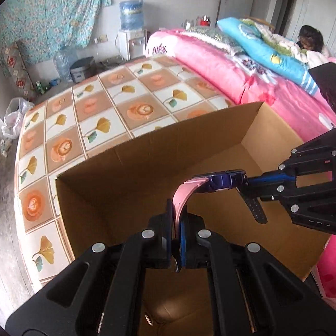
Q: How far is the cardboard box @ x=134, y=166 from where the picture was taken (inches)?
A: 7.5 inches
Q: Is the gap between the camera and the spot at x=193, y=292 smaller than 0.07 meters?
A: no
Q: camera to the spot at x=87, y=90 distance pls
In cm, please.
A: 39.0 centimeters
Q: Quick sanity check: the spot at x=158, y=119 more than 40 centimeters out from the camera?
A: no
